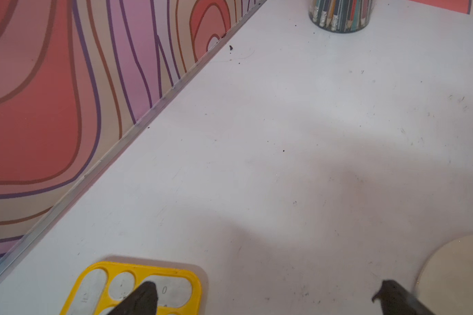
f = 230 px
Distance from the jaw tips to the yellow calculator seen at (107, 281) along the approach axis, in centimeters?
4.1 cm

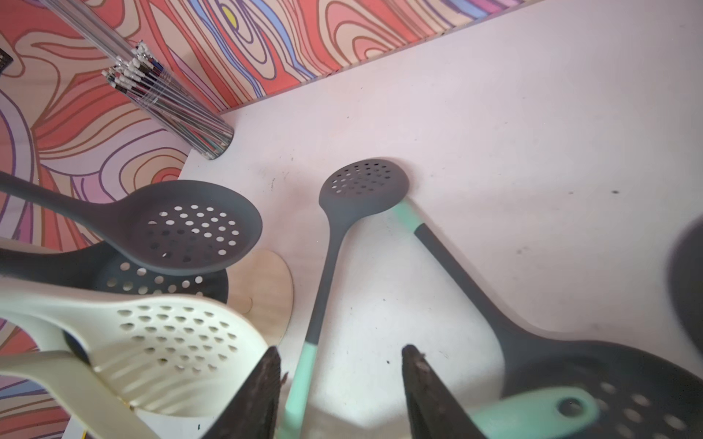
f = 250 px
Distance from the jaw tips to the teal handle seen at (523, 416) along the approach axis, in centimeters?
2.2 cm

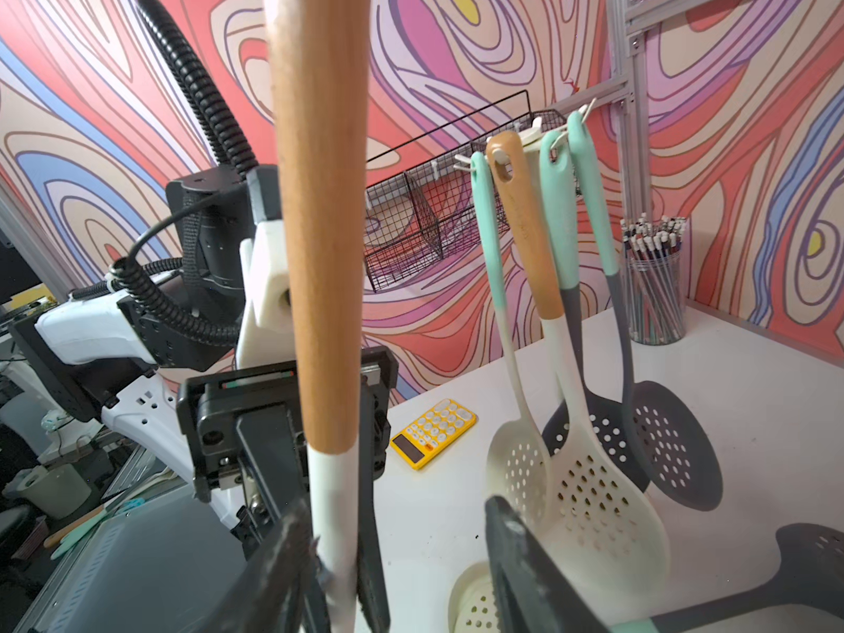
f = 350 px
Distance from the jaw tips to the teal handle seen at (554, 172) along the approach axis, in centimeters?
17.5 cm

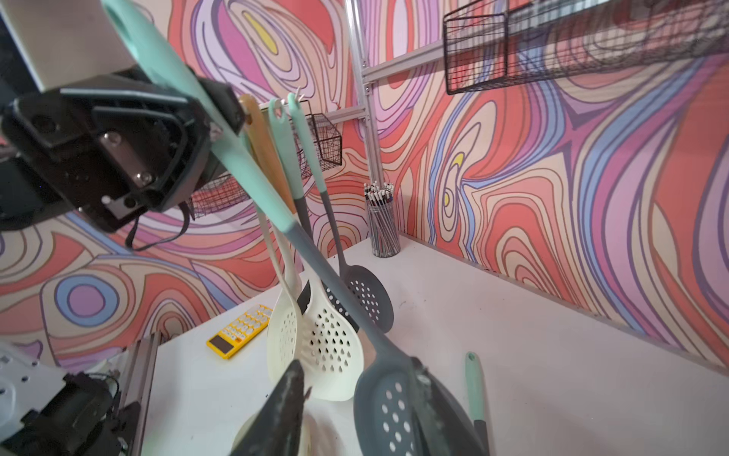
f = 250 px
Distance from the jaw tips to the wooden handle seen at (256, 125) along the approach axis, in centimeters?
22.2 cm

